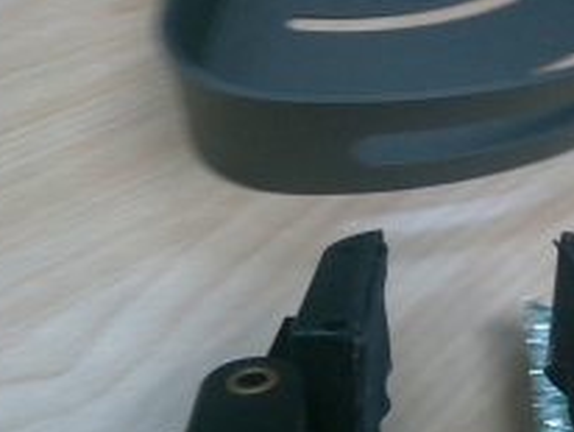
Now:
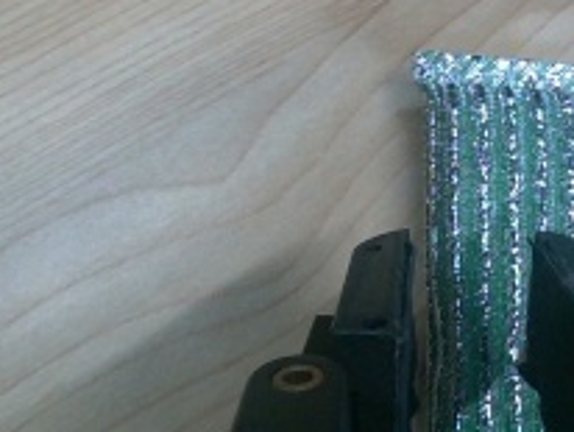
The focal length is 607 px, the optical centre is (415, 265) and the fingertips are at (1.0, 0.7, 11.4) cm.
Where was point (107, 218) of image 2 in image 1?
out of view
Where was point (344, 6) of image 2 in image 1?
[190, 224]
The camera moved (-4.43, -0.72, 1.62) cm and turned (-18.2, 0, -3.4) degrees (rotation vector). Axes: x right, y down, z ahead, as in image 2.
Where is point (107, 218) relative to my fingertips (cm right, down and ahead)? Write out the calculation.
Match in image 1: out of view, so can't triangulate
Estimated depth ≈ 12.6 cm
Right of the camera = (x - centre x) · depth / focal length = (107 - 415) · 12.6 / 607 = -6.4 cm
Down from the camera = (y - centre y) · depth / focal length = (218 - 265) · 12.6 / 607 = -1.0 cm
From the fingertips = (right, down, depth) - fingertips = (-6.4, -1.0, 12.6) - (1.0, 0.7, 11.4) = (-7.4, -1.7, 1.2) cm
Between the fingers? no
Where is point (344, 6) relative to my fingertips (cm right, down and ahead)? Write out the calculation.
Match in image 1: (190, 224)
Lens distortion: small
Without the rotation = (190, 224) rotated by (18.2, 0, 3.4) degrees = (181, 4)
Disparity in x = 181 - 344 = -163 px
Pixels from centre = 181 - 415 = -234 px
Depth = (focal length · move right - pixels from centre · move ahead) / disparity = (607 · (-4.43) - (-234) · 1.62) / (-163) = (-2689.01 - (-379.08)) / (-163) = -2309.93 / (-163) = 14.2 cm
Right of the camera = (x - centre x) · depth / focal length = (344 - 415) · 14.2 / 607 = -1.7 cm
Down from the camera = (y - centre y) · depth / focal length = (6 - 265) · 14.2 / 607 = -6.1 cm
From the fingertips = (right, down, depth) - fingertips = (-1.7, -6.1, 14.2) - (1.0, 0.7, 11.4) = (-2.7, -6.8, 2.8) cm
Between the fingers? no
